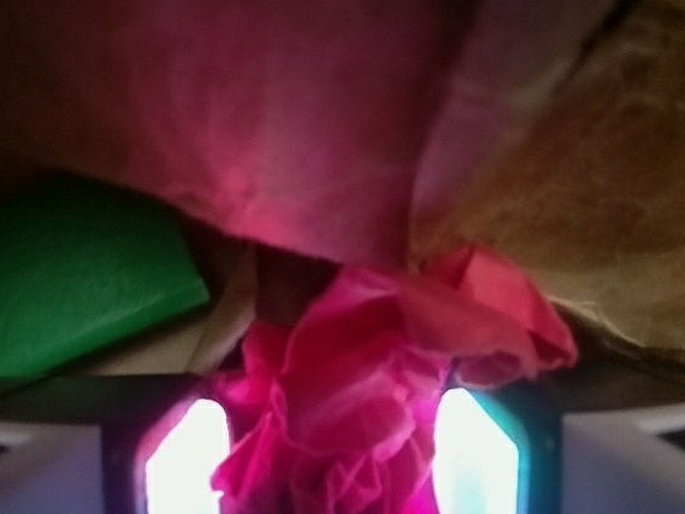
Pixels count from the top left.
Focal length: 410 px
For this image, determine the depth of the spot at column 55, row 241.
[A] 11 cm
[B] 19 cm
[C] 34 cm
[D] 6 cm

D

Along the viewing direction, how far away is the spot at column 190, row 245?
[A] 2 cm
[B] 7 cm
[C] 4 cm
[D] 1 cm

B

Tell me the distance from the viewpoint to the spot at column 150, row 290.
[A] 2 cm
[B] 3 cm
[C] 6 cm
[D] 12 cm

C

